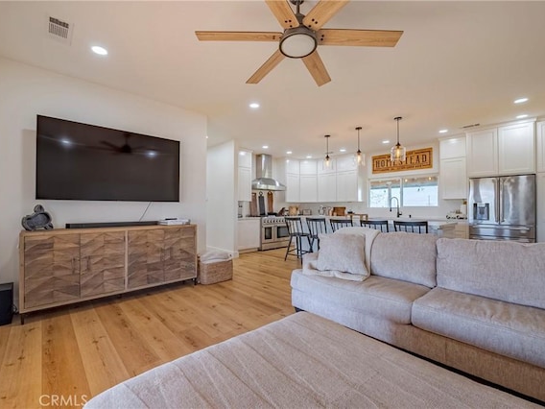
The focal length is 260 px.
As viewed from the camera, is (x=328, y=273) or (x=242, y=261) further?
(x=242, y=261)

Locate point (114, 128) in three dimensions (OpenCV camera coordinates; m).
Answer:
(-2.06, -0.99, 3.30)

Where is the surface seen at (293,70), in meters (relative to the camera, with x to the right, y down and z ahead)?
(0.22, -1.46, 2.85)

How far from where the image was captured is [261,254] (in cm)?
600

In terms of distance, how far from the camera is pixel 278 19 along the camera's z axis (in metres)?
1.70

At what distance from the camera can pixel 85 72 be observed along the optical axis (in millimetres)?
2852

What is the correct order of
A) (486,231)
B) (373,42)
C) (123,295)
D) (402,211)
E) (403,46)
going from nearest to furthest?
(373,42) → (403,46) → (123,295) → (486,231) → (402,211)

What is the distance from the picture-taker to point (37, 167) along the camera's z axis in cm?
263

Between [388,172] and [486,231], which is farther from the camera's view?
[388,172]

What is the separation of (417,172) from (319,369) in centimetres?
631

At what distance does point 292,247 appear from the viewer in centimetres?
712

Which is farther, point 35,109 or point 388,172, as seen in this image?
point 388,172

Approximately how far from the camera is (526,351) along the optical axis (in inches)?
57.0

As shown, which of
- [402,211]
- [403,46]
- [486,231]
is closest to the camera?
[403,46]

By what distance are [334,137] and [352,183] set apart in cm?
187

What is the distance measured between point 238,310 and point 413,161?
18.4 feet

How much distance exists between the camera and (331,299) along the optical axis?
2.26 meters

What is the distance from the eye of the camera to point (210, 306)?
2884 millimetres

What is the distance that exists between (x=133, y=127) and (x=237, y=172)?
247cm

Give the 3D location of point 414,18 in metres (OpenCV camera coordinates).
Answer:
(1.12, -1.47, 2.12)

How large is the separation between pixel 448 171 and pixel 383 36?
4.75 metres

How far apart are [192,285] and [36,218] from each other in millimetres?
1943

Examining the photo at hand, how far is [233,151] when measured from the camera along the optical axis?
18.3 ft
